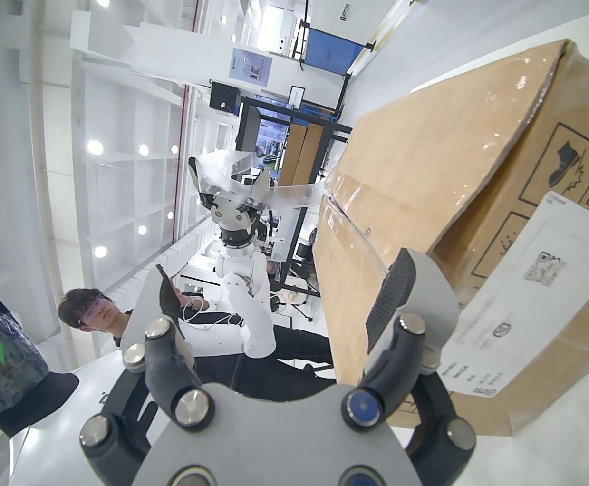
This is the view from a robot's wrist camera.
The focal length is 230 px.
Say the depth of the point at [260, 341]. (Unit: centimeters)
around 63.1 centimeters
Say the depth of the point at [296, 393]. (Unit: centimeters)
around 86.4 centimeters
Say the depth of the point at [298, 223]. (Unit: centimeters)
around 101.5 centimeters
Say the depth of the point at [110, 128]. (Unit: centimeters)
around 359.8 centimeters
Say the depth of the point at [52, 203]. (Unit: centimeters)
around 303.1 centimeters
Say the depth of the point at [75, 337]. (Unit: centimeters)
around 300.9 centimeters
